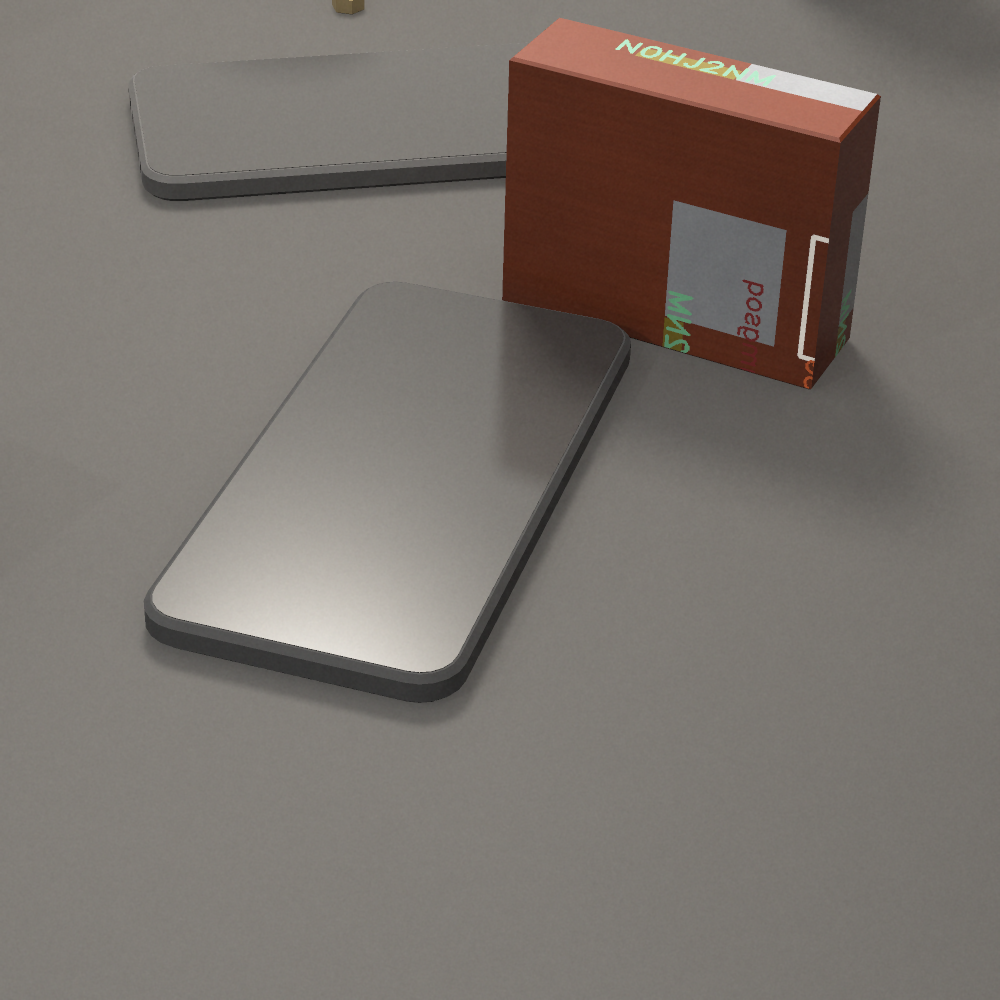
The phone near 322,122 lies at roughly 0.723 m from the camera.
The camera is separated from the box near 687,198 by 0.614 m.
From the lens, the spot at 566,133 is about 0.621 m away.
In the real scene, the box near 687,198 and the phone near 322,122 are separated by 0.153 m, point to point.
Between the spot at 727,348 and the spot at 912,630, the more distant from the lens is the spot at 727,348.
